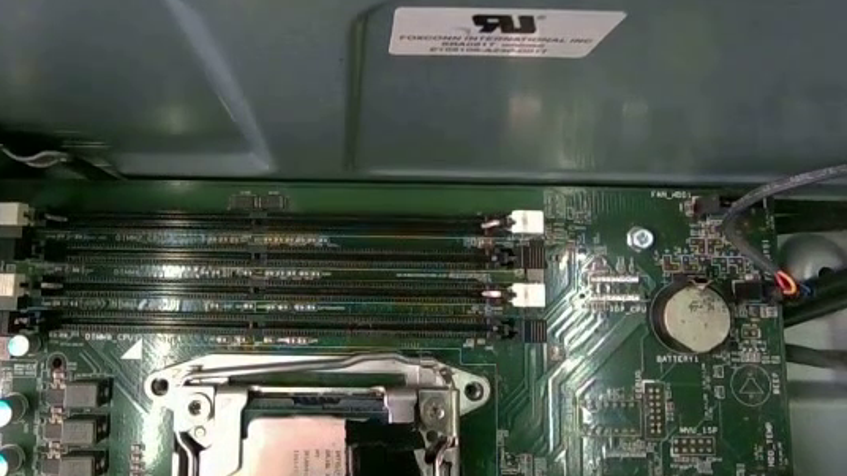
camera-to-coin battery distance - 0.185 m.
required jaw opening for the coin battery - 0.023 m.
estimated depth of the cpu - 0.178 m.
